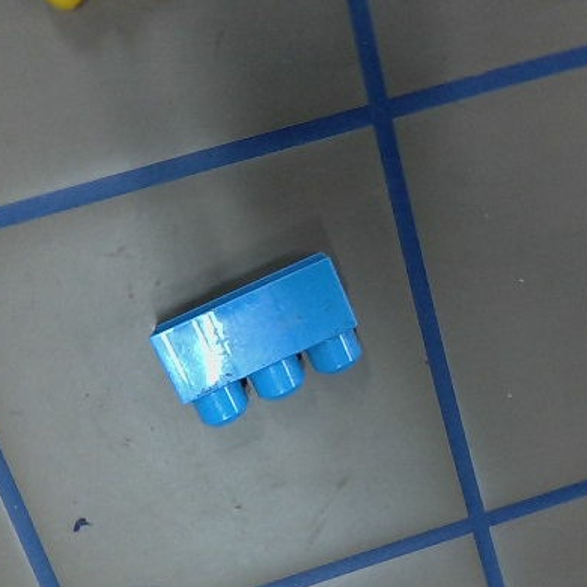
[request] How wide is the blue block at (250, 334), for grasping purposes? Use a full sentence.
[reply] For the blue block at (250, 334), the width is 5.8 cm.
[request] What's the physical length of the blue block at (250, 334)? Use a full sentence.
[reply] Taking its longest dimension, the blue block at (250, 334) measures about 9.3 cm.
